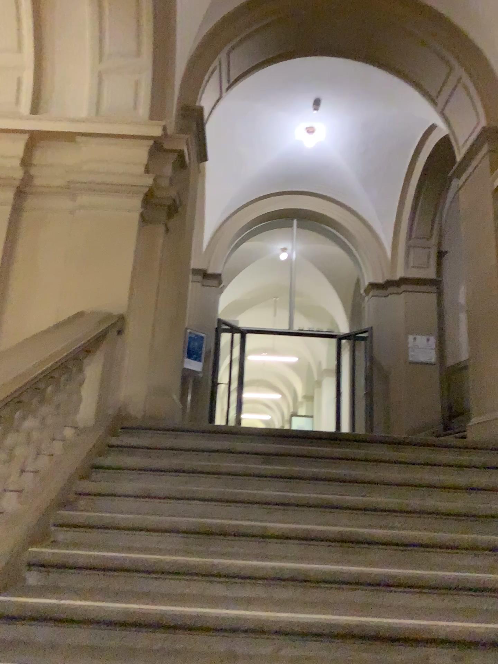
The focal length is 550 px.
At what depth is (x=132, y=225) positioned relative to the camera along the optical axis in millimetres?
4660

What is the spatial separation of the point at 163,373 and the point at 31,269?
1422 mm

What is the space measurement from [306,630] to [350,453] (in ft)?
5.65

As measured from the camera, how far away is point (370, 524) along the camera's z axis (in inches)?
123

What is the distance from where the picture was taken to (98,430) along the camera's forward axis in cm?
401

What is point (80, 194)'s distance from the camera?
472 cm

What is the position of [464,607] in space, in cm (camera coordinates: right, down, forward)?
(96, 124, 247)

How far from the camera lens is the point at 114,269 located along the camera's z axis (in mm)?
4570

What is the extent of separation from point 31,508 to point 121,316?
191 cm

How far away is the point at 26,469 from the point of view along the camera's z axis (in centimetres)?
290

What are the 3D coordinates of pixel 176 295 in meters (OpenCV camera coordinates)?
(-0.67, -0.31, 5.00)

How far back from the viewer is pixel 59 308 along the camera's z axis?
455cm

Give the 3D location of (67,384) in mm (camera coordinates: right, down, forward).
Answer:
(-1172, 345, 3543)

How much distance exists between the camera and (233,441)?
412 centimetres

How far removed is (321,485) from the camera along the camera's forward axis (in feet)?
11.6
